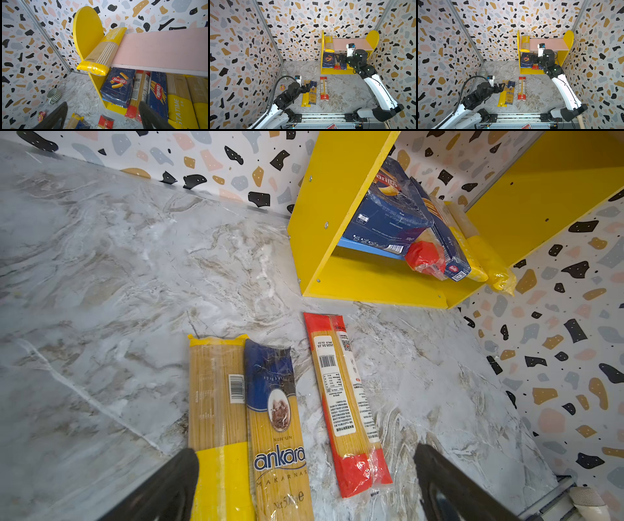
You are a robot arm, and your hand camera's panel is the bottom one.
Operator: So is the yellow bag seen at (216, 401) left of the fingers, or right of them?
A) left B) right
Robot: A)
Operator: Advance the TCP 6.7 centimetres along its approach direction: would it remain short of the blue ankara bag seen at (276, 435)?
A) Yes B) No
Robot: A)
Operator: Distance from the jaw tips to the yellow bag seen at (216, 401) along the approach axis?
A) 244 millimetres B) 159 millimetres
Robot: B)
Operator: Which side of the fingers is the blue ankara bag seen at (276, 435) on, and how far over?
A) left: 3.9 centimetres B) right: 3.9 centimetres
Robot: A)
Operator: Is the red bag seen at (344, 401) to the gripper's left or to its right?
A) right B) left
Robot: A)
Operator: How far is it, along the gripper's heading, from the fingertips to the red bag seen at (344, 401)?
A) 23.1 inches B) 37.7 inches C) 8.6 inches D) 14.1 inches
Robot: C)
